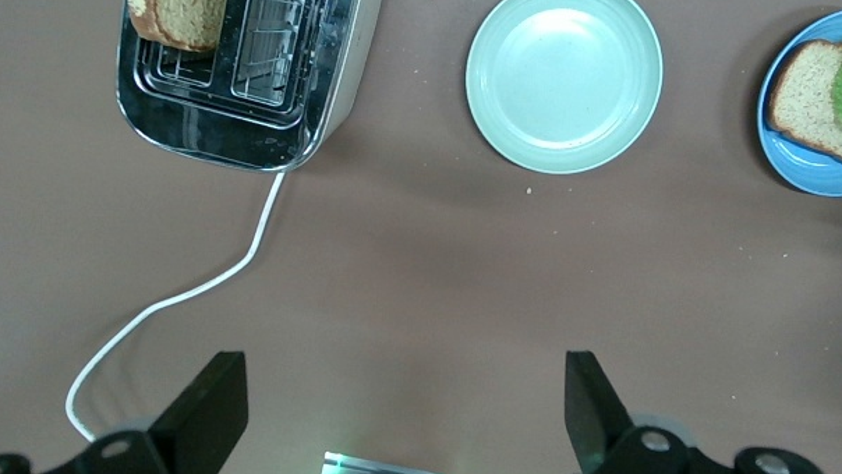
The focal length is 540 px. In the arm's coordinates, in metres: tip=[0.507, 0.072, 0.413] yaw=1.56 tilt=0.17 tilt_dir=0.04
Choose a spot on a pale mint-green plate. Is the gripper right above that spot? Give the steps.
Pale mint-green plate: at (566, 64)
Spot straight below the gripper: (429, 112)
Offset right in the image ≈ 0.144 m
Offset up in the image ≈ 0.048 m
Image right, in the arm's axes = (cos(yaw), sin(yaw)) = (cos(1.56), sin(1.56)) = (0.011, 1.000)
Image up, in the arm's axes = (-sin(yaw), cos(yaw)) = (-1.000, 0.011)
Move = offset right * image right + offset up * image up = 0.144 * (0.011, 1.000) + 0.048 * (-1.000, 0.011) = (-0.046, 0.145) m
Target = tip + move = (0.507, 0.072) + (-0.046, 0.145) = (0.461, 0.217) m
Length of the move = sqrt((-0.046)^2 + 0.145^2) = 0.152 m
Lined up (within 0.02 m)? 0.152 >= 0.02, so no
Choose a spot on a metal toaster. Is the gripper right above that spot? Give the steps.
Metal toaster: at (253, 103)
Spot straight below the gripper: (429, 112)
Offset right in the image ≈ -0.121 m
Offset up in the image ≈ 0.042 m
Image right, in the arm's axes = (cos(yaw), sin(yaw)) = (cos(1.56), sin(1.56)) = (0.011, 1.000)
Image up, in the arm's axes = (-sin(yaw), cos(yaw)) = (-1.000, 0.011)
Move = offset right * image right + offset up * image up = -0.121 * (0.011, 1.000) + 0.042 * (-1.000, 0.011) = (-0.043, -0.121) m
Target = tip + move = (0.507, 0.072) + (-0.043, -0.121) = (0.464, -0.049) m
Length of the move = sqrt((-0.043)^2 + (-0.121)^2) = 0.128 m
Lined up (within 0.02 m)? 0.128 >= 0.02, so no
